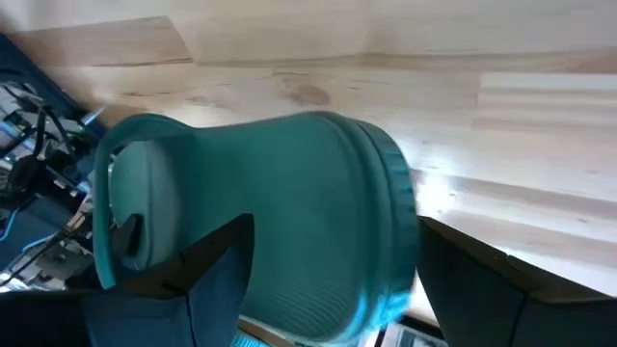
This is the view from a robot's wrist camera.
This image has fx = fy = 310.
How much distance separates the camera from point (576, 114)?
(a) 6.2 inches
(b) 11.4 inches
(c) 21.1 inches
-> (a)
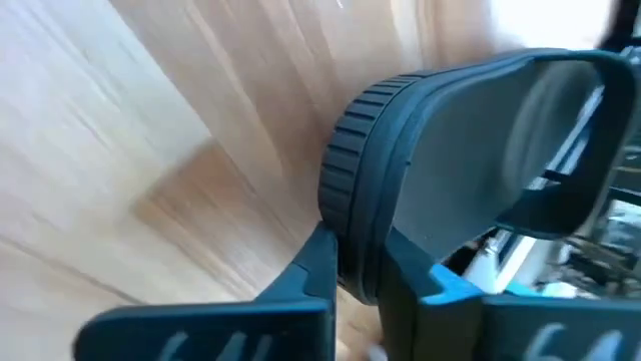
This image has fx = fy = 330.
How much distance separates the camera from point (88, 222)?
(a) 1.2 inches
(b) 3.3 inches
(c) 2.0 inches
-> (b)
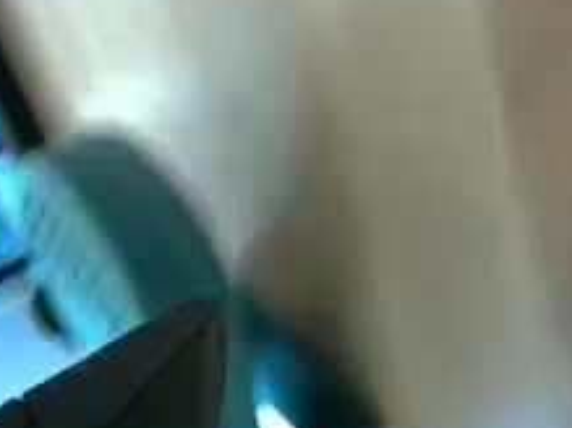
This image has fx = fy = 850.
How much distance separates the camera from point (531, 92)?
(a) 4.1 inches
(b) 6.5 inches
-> (b)
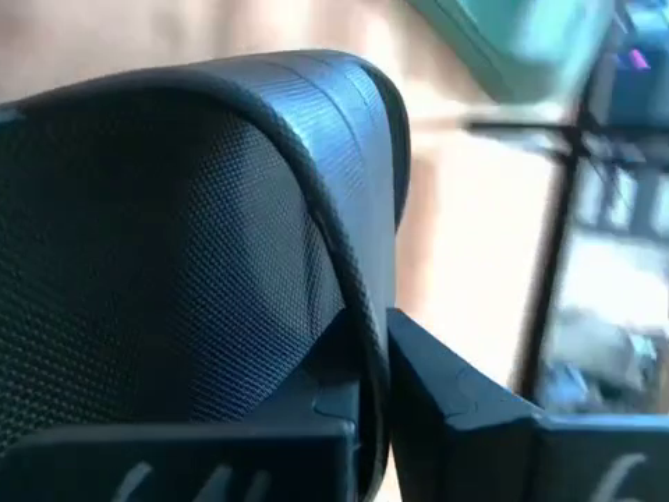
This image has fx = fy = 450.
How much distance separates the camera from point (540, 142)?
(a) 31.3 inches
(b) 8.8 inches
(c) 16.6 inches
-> (c)
